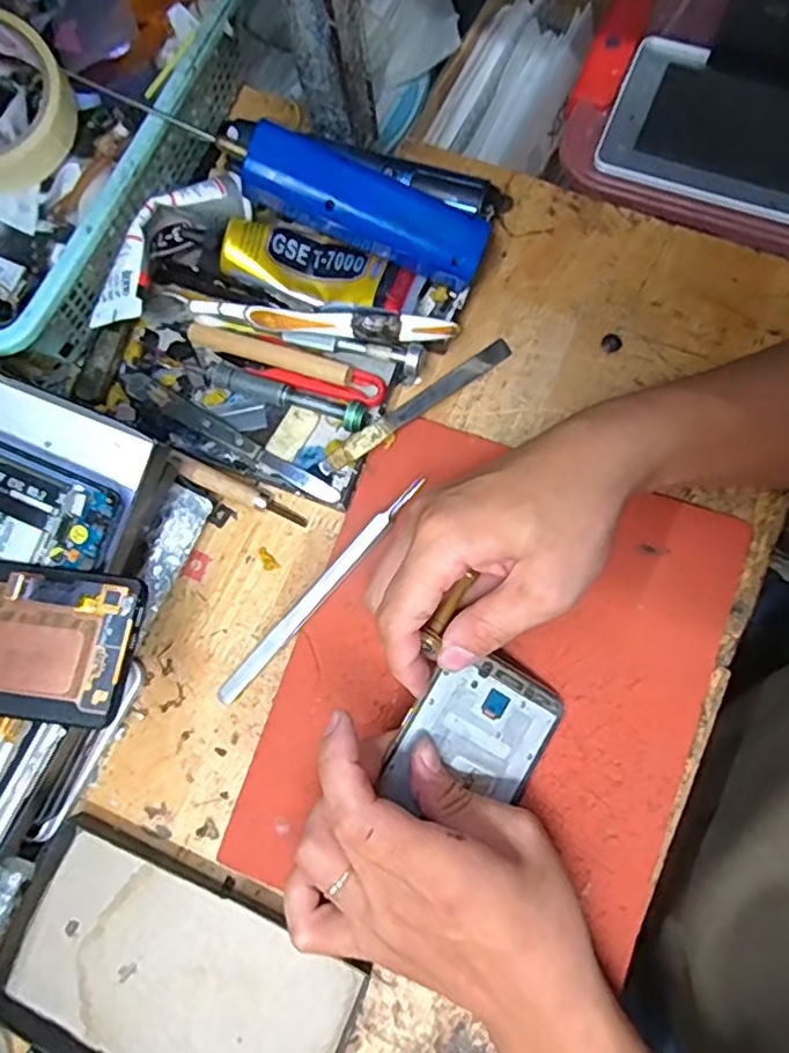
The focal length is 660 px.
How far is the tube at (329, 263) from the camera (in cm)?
37.9
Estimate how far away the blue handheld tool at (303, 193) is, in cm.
34.5
